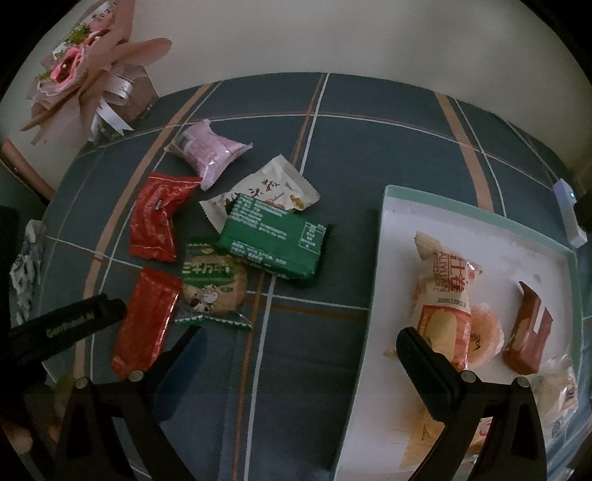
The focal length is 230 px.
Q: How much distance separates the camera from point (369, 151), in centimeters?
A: ~20.9 centimeters
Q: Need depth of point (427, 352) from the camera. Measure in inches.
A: ~3.1 inches
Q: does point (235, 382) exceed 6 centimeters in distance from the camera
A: yes
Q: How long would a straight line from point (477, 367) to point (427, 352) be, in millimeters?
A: ~78 millimeters
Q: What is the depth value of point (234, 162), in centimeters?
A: ~21.9 centimeters
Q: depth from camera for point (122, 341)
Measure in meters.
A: ~0.154 meters
